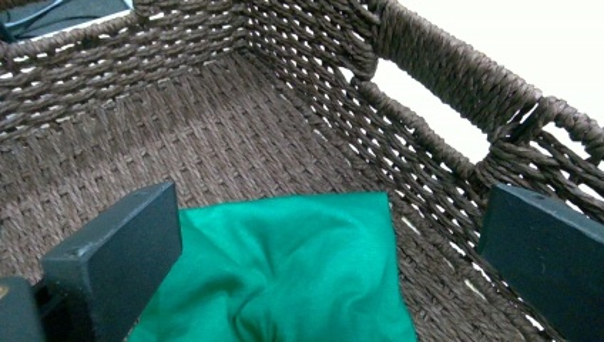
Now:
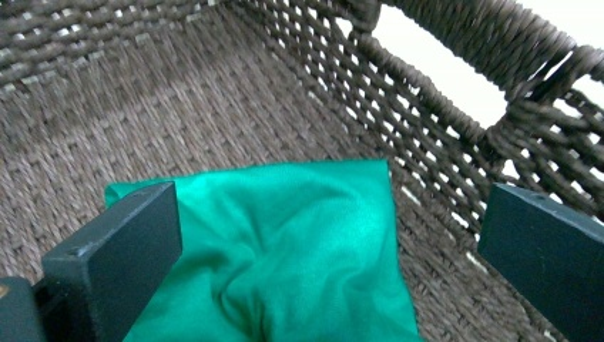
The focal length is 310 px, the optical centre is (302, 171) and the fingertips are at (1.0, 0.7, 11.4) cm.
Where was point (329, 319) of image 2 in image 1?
[336, 339]
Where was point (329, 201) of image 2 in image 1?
[335, 230]
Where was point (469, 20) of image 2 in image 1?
[453, 74]
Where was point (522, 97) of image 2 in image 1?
[501, 139]
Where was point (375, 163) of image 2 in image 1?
[376, 195]
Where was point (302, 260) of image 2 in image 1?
[311, 284]
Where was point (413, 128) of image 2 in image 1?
[411, 164]
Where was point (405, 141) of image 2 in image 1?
[403, 175]
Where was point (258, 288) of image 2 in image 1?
[270, 311]
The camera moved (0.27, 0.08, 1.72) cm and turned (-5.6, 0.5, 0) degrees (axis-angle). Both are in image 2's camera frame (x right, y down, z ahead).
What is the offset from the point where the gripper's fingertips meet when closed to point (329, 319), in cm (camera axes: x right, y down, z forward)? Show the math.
Match in image 1: (336, 339)
Lens distortion: small
Without the rotation = (336, 339) rotated by (5.6, -0.5, 0) degrees = (332, 302)
Disparity in y = 302 - 319 = -17 px
Pixels from centre = 302 - 171 = 131 px
Depth = (focal length * move down - pixels from centre * move ahead) / disparity = (310 * 0.08 - 131 * 1.72) / (-17) = (24.8 - 225.32) / (-17) = -200.52 / (-17) = 11.8 cm
Right of the camera = (x - centre x) * depth / focal length = (329 - 302) * 11.8 / 310 = 1.0 cm
Down from the camera = (y - centre y) * depth / focal length = (319 - 171) * 11.8 / 310 = 5.6 cm
From the fingertips = (right, down, depth) - fingertips = (1.0, 5.6, 11.8) - (1.0, 0.7, 11.4) = (0.0, 4.9, 0.4) cm
If I closed now, would that point be between the fingertips? no
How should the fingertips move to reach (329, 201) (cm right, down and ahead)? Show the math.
Match in image 1: (335, 230)
Lens distortion: small
Without the rotation = (335, 230) rotated by (5.6, -0.5, 0) degrees = (332, 199)
Disparity in x = 332 - 329 = 3 px, too small to triangulate
Depth ~ 14.5 cm
Right of the camera = (x - centre x) * depth / focal length = (329 - 302) * 14.5 / 310 = 1.3 cm
Down from the camera = (y - centre y) * depth / focal length = (201 - 171) * 14.5 / 310 = 1.4 cm
From the fingertips = (right, down, depth) - fingertips = (1.3, 1.4, 14.5) - (1.0, 0.7, 11.4) = (0.3, 0.7, 3.1) cm
If I closed now, would that point be between the fingertips? no
